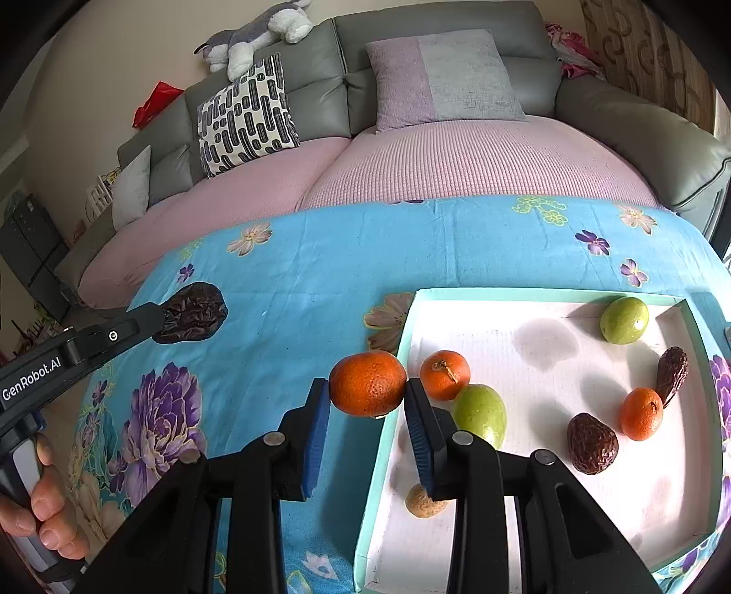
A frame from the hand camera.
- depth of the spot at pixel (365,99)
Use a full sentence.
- The scene depth at the spot at pixel (365,99) is 71.9 cm.
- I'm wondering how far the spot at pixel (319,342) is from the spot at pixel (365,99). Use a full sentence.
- The estimated distance from the spot at pixel (319,342) to the spot at pixel (365,99) is 86.3 cm.
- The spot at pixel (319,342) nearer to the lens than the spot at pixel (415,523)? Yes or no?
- no
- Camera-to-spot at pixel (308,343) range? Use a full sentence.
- The camera sees the spot at pixel (308,343) at a depth of 26.4 cm.
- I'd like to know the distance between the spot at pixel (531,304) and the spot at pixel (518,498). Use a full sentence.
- The direct distance between the spot at pixel (531,304) and the spot at pixel (518,498) works out to 18.3 cm.
